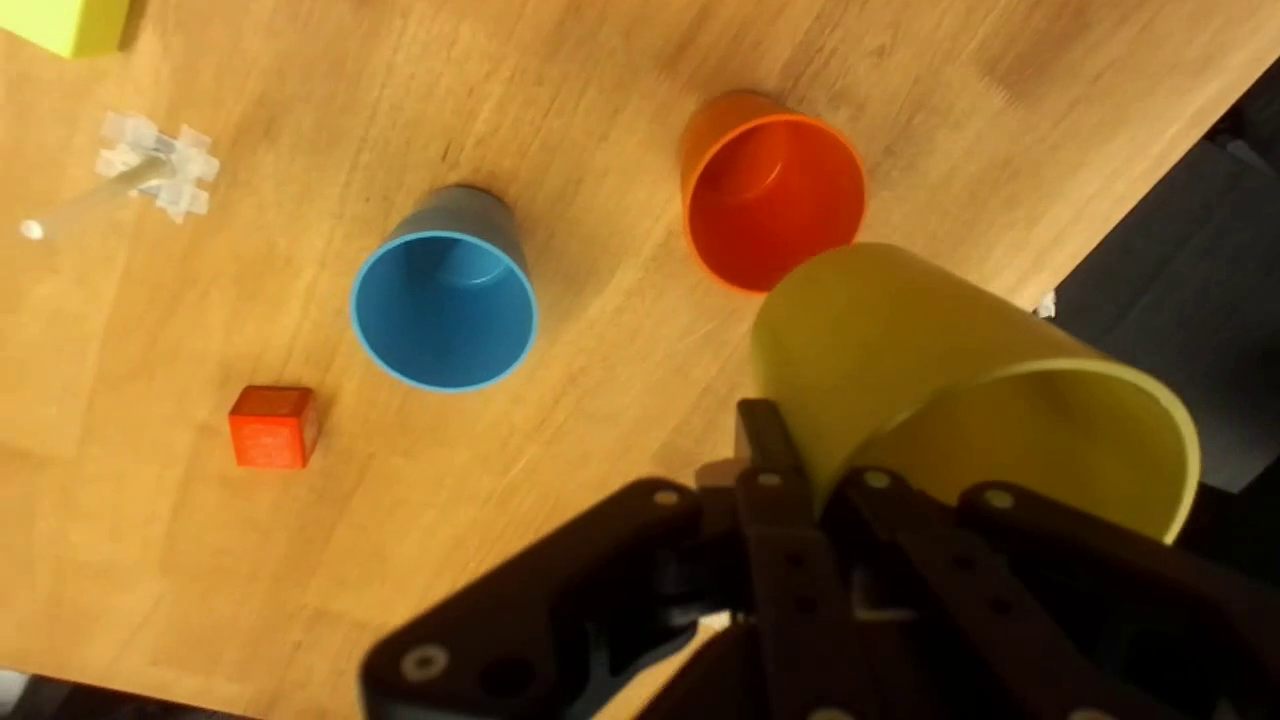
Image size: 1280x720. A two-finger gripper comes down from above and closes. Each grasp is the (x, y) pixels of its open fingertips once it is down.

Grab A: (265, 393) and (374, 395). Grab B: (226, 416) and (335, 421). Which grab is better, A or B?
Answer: B

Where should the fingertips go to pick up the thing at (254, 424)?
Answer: [[218, 410], [340, 422]]

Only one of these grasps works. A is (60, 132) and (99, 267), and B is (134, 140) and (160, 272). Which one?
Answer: A

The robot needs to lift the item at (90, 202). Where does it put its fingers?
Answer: [[67, 170], [94, 235]]

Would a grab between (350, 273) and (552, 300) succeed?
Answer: Yes

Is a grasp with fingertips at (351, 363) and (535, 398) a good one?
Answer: No

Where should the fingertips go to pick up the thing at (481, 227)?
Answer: [[350, 256], [550, 309]]

